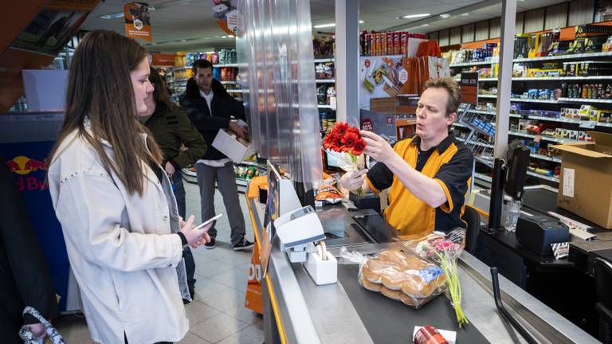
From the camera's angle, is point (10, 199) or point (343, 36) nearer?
point (10, 199)

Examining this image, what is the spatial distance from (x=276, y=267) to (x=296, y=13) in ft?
3.15

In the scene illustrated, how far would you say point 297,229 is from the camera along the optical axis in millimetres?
1431

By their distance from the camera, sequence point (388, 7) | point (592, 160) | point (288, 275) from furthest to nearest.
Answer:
point (388, 7), point (592, 160), point (288, 275)

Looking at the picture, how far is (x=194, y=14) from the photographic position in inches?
343

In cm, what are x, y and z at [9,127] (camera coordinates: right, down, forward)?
(-209, -31, 287)

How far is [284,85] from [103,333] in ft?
3.84

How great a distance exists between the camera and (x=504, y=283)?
144cm

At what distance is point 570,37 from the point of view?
22.3 feet

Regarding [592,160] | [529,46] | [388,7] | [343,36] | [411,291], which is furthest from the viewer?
[388,7]

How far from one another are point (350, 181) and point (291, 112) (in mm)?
600

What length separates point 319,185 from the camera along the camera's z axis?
162 cm

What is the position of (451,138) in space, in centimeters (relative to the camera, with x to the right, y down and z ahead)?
(75, -17, 209)

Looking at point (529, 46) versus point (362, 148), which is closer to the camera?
point (362, 148)

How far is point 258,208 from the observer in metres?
2.63

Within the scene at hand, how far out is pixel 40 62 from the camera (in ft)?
12.3

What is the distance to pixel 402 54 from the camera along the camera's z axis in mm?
3723

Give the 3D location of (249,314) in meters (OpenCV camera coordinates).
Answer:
(-0.44, 1.11, 3.16)

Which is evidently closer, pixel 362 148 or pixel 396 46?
pixel 362 148

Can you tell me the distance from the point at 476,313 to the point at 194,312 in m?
2.49

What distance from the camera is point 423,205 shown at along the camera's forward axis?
80.4 inches

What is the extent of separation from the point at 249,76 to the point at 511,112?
6.10 metres

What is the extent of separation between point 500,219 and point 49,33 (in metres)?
3.71
